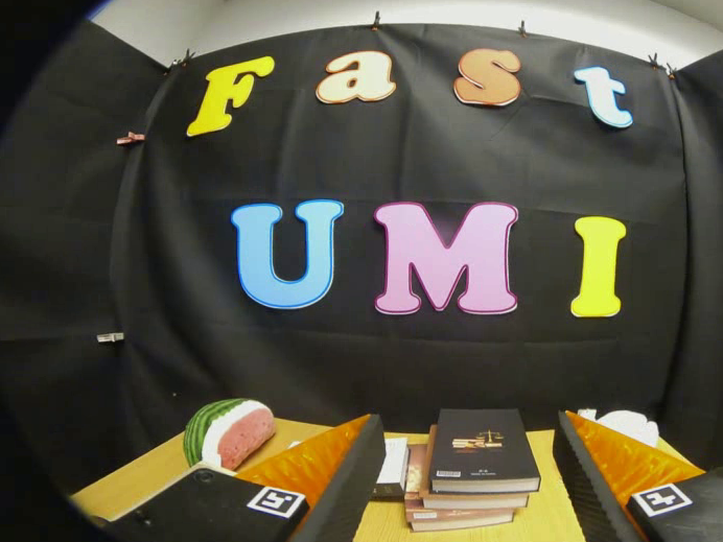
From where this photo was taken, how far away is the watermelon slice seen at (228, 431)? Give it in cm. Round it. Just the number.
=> 59
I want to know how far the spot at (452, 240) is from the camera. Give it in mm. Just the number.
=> 866
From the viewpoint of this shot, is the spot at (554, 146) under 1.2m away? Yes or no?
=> Yes.
